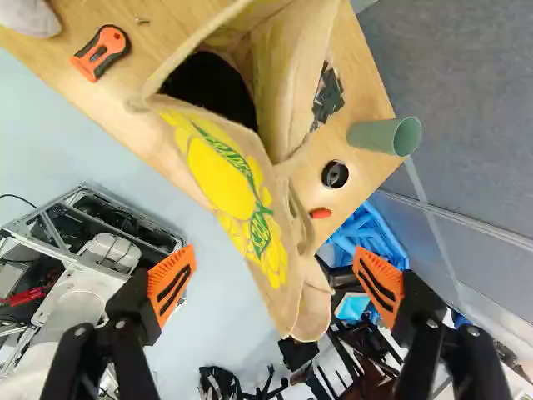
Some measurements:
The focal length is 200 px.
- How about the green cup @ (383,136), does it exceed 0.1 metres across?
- No.
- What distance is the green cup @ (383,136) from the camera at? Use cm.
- 44.4 centimetres.
